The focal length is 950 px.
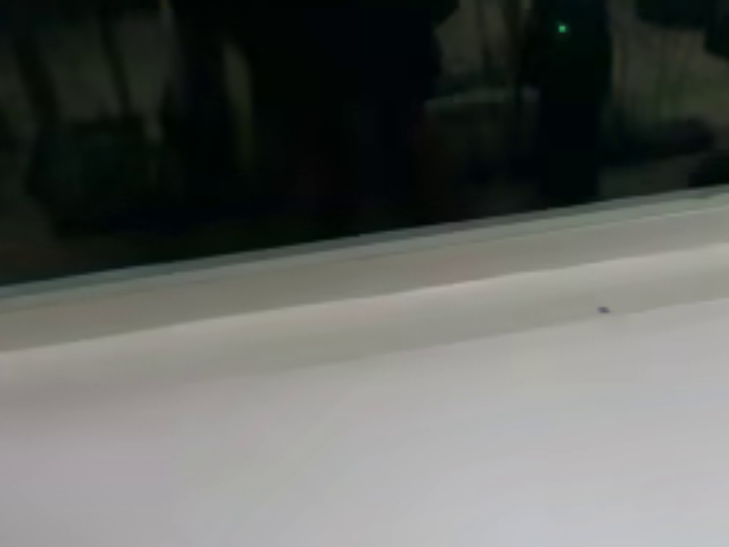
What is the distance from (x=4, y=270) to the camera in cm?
44.8

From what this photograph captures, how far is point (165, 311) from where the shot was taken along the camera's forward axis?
43.1 centimetres

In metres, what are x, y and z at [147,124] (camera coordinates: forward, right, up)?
(0.420, -0.086, 0.060)

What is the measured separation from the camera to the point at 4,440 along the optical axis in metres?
0.432

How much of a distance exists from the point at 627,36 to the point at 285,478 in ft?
0.840

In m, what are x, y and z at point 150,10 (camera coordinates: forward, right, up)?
(0.397, -0.079, 0.100)

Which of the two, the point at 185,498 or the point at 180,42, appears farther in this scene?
the point at 185,498

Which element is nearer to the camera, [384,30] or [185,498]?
[384,30]

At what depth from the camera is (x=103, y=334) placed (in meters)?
0.426

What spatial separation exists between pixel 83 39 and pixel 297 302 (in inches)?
5.15

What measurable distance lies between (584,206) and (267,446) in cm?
18.6

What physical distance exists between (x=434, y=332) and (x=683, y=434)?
0.498 feet

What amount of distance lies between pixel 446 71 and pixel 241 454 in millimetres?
195

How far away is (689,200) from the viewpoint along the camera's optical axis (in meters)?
0.444

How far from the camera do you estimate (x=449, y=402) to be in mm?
445

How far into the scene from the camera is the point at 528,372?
1.441ft

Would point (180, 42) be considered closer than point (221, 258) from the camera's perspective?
Yes

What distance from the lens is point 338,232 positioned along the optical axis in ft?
1.474

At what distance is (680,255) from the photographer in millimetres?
424

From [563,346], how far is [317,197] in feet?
0.426

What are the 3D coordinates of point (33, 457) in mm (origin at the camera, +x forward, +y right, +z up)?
(438, -140, -80)
